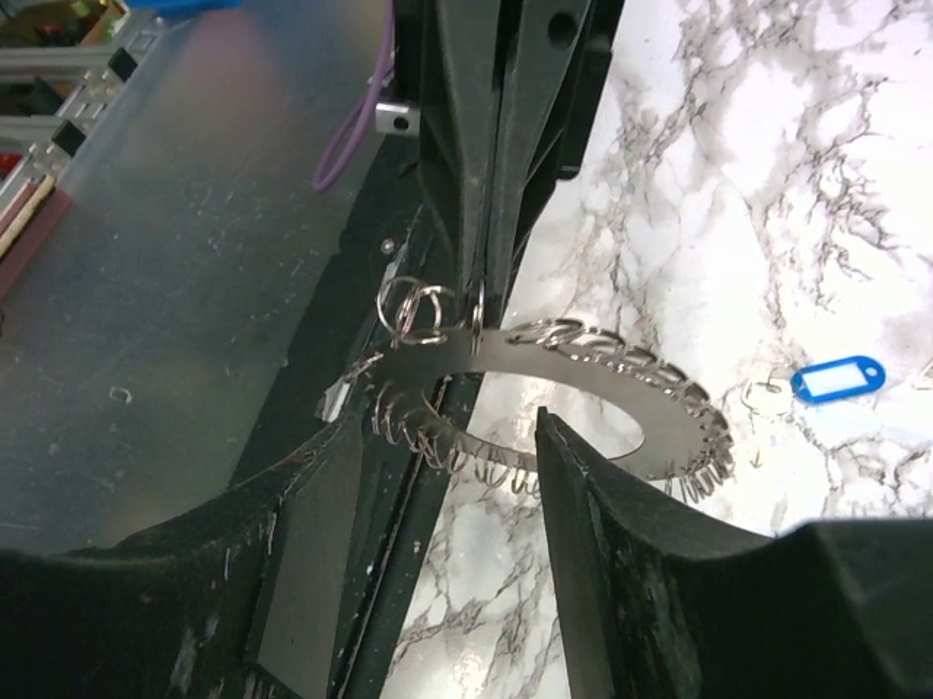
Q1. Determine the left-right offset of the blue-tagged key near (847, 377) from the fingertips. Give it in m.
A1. 0.218 m to the right.

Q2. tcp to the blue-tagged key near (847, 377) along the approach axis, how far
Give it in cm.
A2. 11.1 cm.

